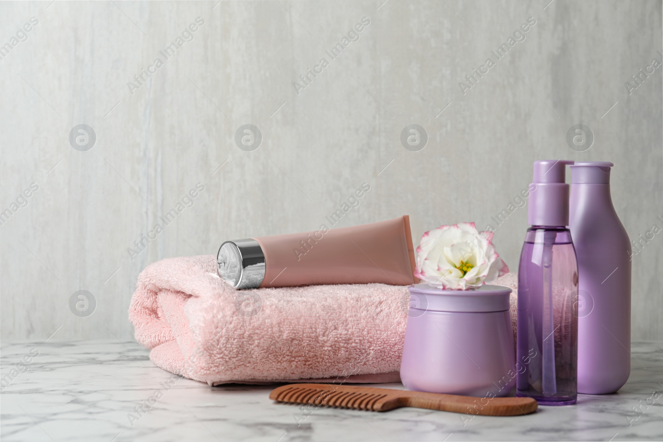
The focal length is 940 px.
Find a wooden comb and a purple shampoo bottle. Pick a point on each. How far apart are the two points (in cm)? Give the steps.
Wooden comb: pixel (398, 399), depth ≈ 63.9 cm
Purple shampoo bottle: pixel (548, 293), depth ≈ 63.8 cm
Difference across the image ≈ 12.4 cm
Depth difference = 63.9 - 63.8 = 0.1 cm
Total distance = √(difference across the image² + depth difference²) = √(12.4² + 0.1²) = 12.4 cm
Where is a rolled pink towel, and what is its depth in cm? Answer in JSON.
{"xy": [267, 327], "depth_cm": 66.8}
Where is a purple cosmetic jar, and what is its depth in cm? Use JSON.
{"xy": [459, 342], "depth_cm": 63.6}
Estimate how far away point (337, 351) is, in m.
0.688
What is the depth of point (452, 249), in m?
0.649
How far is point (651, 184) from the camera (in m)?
1.008
